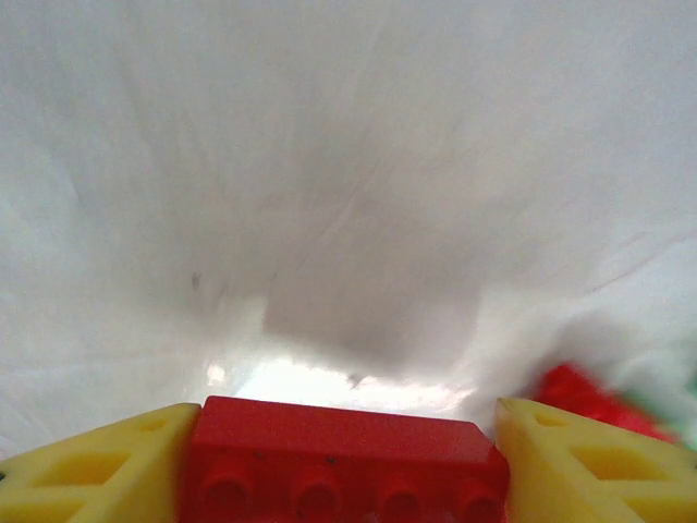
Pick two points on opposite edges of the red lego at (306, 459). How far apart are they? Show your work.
True size: about 5.7 cm
Endpoints: (186, 459), (504, 459)
Size in pixels = 504 - 186 = 318 px
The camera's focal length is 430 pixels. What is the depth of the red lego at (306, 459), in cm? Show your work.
Depth = focal length * true size / size in pixels = 430 * 5.7 / 318 = 7.7 cm
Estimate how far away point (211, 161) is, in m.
0.129
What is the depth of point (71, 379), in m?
0.142
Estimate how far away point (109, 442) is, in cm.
7.1
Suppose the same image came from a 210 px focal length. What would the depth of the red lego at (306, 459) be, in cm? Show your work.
Depth = focal length * true size / size in pixels = 210 * 5.7 / 318 = 3.8 cm
